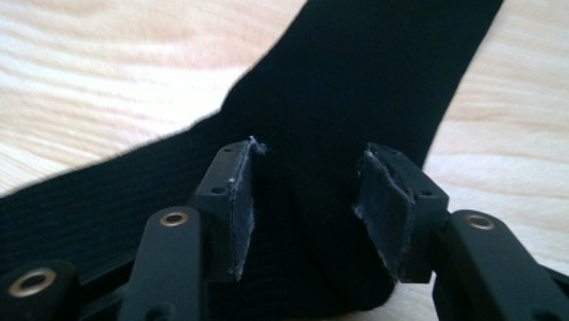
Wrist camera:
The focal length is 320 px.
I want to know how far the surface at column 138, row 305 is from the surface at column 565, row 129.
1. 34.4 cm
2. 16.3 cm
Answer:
2
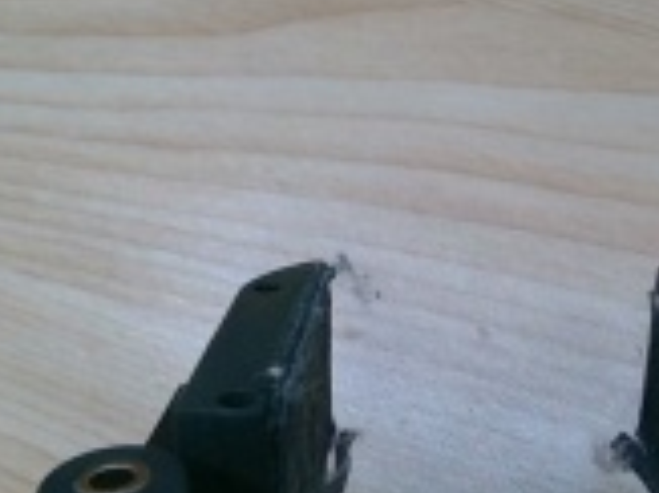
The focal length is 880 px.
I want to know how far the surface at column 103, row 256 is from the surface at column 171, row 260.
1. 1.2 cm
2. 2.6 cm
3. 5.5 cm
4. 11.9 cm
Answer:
1
